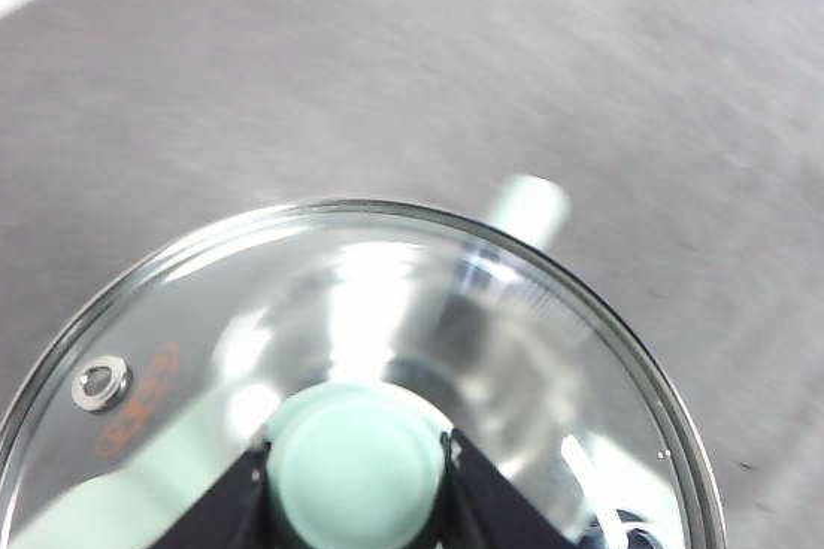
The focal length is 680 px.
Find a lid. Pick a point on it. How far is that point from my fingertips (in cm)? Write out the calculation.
Where the fingertips would meet: at (362, 457), depth ≈ 12.3 cm
Lid: at (384, 300), depth ≈ 16.8 cm
Forward = object depth − fingertip depth = 16.8 − 12.3 = 4.5 cm
Right of the fingertips ≈ 0.6 cm
Down from the fingertips ≈ -2.8 cm
Straight-line distance = √(forward² + right² + down²) = √(4.5² + 0.6² + (-2.8)²) = 5.3 cm
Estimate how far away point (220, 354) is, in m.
0.160
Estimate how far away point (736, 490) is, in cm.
41.6
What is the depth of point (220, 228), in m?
0.173
